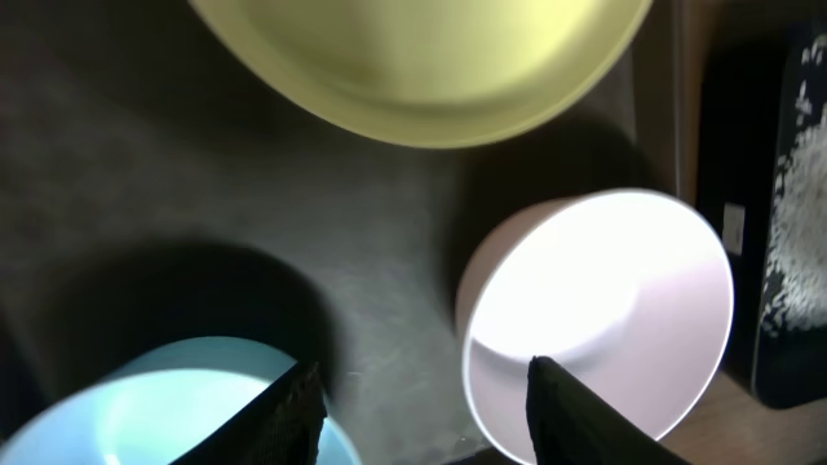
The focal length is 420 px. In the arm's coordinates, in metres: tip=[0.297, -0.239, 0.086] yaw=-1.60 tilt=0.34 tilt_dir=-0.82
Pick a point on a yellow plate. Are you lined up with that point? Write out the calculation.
Yellow plate: at (432, 72)
Spot straight below the gripper: (361, 266)
Error right in the picture: about 0.030 m
Error up in the picture: about 0.081 m
Picture right, in the arm's axes = (cos(yaw), sin(yaw)) = (cos(-1.60), sin(-1.60)) = (-0.029, -1.000)
Picture up, in the arm's axes = (-sin(yaw), cos(yaw)) = (1.000, -0.029)
Move = error right * picture right + error up * picture up = 0.030 * (-0.029, -1.000) + 0.081 * (1.000, -0.029) = (0.080, -0.032) m
Target = tip + move = (0.297, -0.239) + (0.080, -0.032) = (0.377, -0.271) m
Distance to move = sqrt(0.080^2 + (-0.032)^2) = 0.086 m
Lined up (within 0.02 m)? 0.086 >= 0.02, so no
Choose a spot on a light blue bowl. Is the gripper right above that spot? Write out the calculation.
Light blue bowl: at (138, 419)
Spot straight below the gripper: (361, 266)
Error right in the picture: about -0.093 m
Error up in the picture: about -0.061 m
Picture right, in the arm's axes = (cos(yaw), sin(yaw)) = (cos(-1.60), sin(-1.60)) = (-0.029, -1.000)
Picture up, in the arm's axes = (-sin(yaw), cos(yaw)) = (1.000, -0.029)
Move = error right * picture right + error up * picture up = -0.093 * (-0.029, -1.000) + (-0.061) * (1.000, -0.029) = (-0.058, 0.095) m
Target = tip + move = (0.297, -0.239) + (-0.058, 0.095) = (0.239, -0.144) m
Distance to move = sqrt((-0.058)^2 + 0.095^2) = 0.111 m
Lined up (within 0.02 m)? 0.111 >= 0.02, so no
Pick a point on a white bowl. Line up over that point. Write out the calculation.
White bowl: at (596, 284)
Spot straight below the gripper: (361, 266)
Error right in the picture: about 0.111 m
Error up in the picture: about -0.013 m
Picture right, in the arm's axes = (cos(yaw), sin(yaw)) = (cos(-1.60), sin(-1.60)) = (-0.029, -1.000)
Picture up, in the arm's axes = (-sin(yaw), cos(yaw)) = (1.000, -0.029)
Move = error right * picture right + error up * picture up = 0.111 * (-0.029, -1.000) + (-0.013) * (1.000, -0.029) = (-0.016, -0.111) m
Target = tip + move = (0.297, -0.239) + (-0.016, -0.111) = (0.281, -0.350) m
Distance to move = sqrt((-0.016)^2 + (-0.111)^2) = 0.112 m
Lined up before the move (within 0.02 m)? 0.112 >= 0.02, so no
